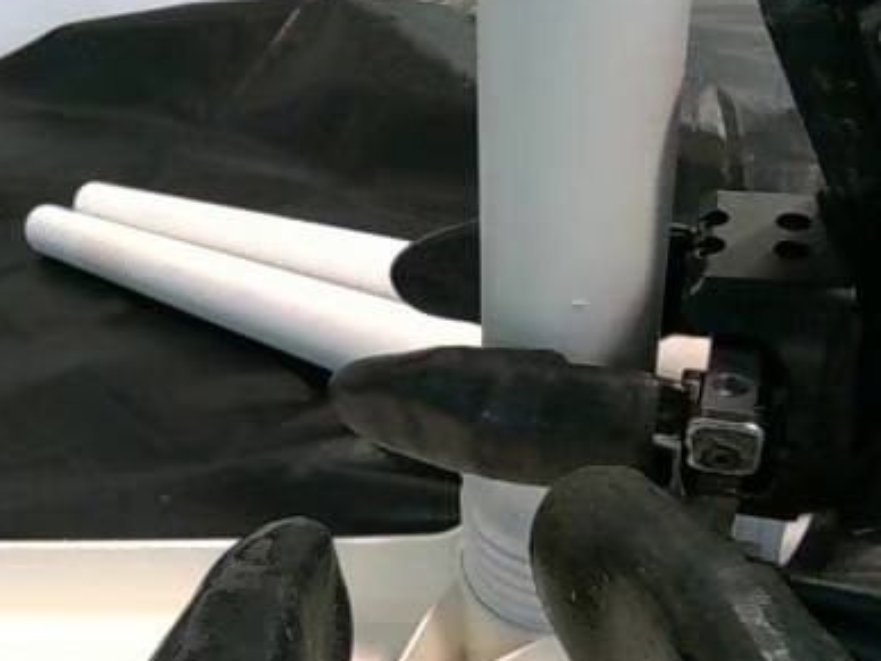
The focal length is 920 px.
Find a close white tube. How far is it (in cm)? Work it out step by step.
Pixel: (316, 321)
Edge pixels: (237, 333), (257, 265)
Apparent size = sqrt((257 - 237)**2 + (333 - 265)**2) = 71 px
True size ~ 2.7 cm
Distance = focal length * true size / apparent size = 920 * 2.7 / 71 = 35.0 cm
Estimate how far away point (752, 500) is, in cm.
16.5
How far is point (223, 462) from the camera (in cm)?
29.6
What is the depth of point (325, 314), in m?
0.325
